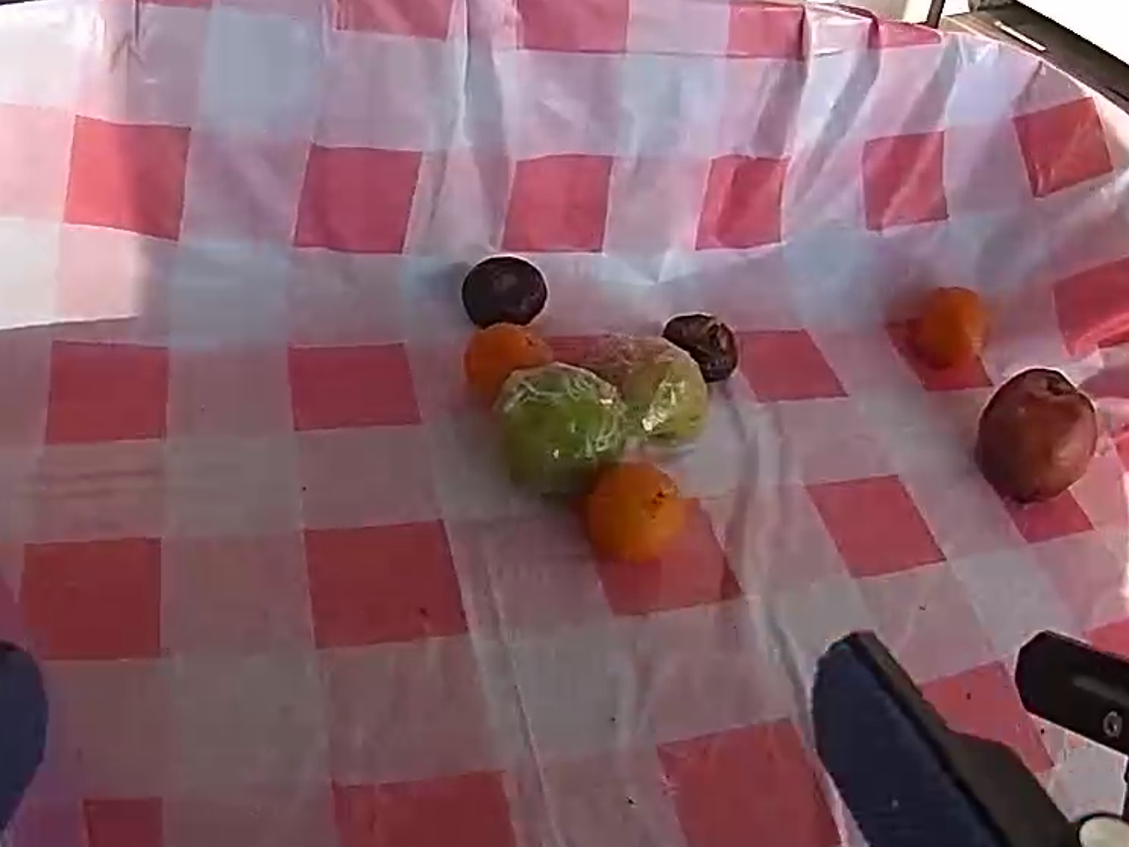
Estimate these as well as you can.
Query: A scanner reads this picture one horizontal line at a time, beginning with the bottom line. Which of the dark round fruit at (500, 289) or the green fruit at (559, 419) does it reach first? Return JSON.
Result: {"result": "the green fruit"}
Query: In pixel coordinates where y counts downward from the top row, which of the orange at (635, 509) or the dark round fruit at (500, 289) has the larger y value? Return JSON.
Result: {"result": "the orange"}
